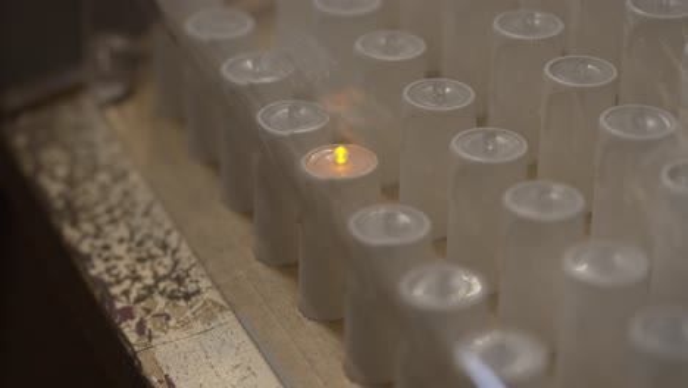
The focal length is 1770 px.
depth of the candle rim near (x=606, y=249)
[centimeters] 71.9 centimeters
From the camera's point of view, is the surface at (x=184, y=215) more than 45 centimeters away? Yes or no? yes
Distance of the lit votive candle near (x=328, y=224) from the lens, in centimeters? 79.1 centimeters
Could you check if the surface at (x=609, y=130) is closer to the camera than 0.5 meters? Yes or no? no
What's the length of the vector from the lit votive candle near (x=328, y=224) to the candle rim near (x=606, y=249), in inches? 5.3 inches
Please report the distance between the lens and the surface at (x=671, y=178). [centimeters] 73.7 centimeters
